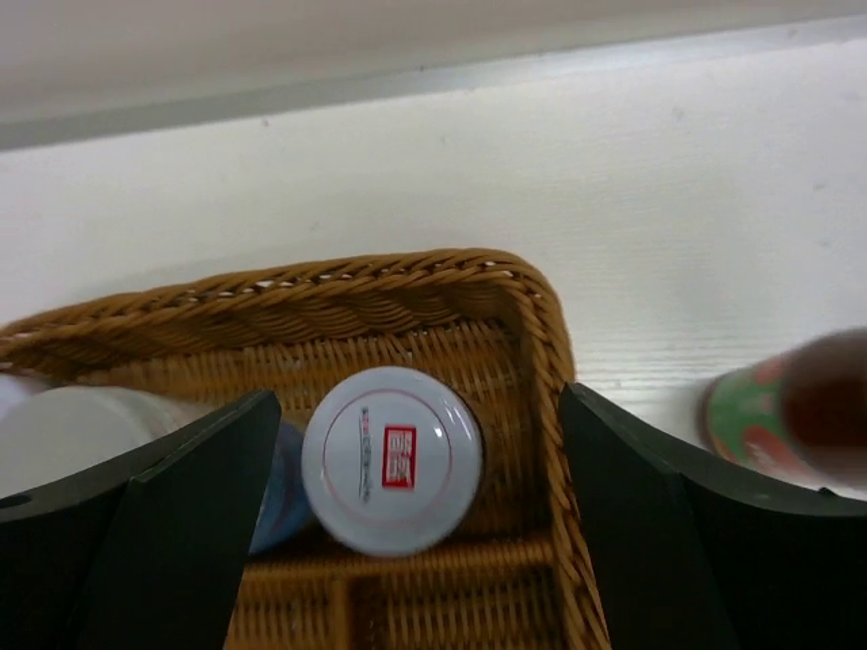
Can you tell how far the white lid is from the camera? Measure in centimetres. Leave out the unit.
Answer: 17.6
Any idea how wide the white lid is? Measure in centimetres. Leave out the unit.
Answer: 6.1
